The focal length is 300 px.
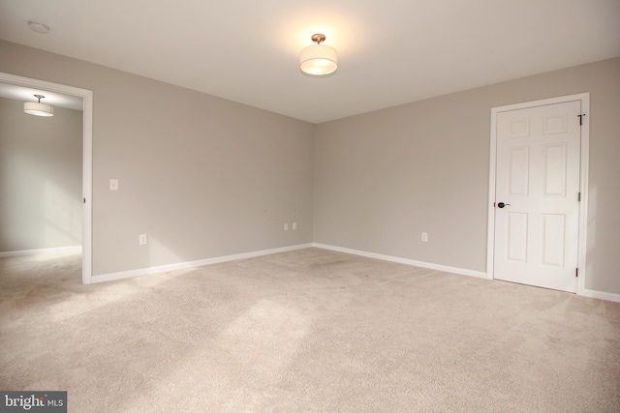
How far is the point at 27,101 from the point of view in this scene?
4738mm

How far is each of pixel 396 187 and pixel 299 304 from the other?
2588mm

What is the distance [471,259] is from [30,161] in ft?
22.0

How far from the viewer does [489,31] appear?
8.18 ft

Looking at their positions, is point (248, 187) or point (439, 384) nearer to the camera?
point (439, 384)

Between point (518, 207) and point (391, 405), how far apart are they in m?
3.02

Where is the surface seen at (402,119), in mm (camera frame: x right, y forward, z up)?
(1365, 4469, 1286)

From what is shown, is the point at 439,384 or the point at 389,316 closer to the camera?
the point at 439,384

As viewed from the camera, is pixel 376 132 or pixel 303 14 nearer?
pixel 303 14

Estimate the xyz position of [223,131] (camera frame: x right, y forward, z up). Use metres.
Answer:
(-1.25, 4.37, 1.09)

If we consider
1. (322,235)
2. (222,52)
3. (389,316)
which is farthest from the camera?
(322,235)

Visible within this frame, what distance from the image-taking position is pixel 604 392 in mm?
1542

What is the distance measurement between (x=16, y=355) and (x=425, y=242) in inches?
165

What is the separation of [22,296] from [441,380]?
143 inches

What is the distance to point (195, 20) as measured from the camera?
241 centimetres

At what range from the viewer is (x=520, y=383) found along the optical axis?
5.25ft

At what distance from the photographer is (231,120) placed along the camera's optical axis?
4.45 m

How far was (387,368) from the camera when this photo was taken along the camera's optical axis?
173cm

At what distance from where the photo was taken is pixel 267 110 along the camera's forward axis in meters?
4.95

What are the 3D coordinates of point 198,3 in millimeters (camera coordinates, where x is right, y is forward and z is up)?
(-811, 2195, 1474)

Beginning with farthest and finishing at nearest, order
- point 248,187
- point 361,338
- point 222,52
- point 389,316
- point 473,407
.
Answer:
point 248,187 > point 222,52 > point 389,316 > point 361,338 > point 473,407

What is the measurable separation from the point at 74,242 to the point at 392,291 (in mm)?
5361

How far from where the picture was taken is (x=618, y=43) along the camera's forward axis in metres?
2.65
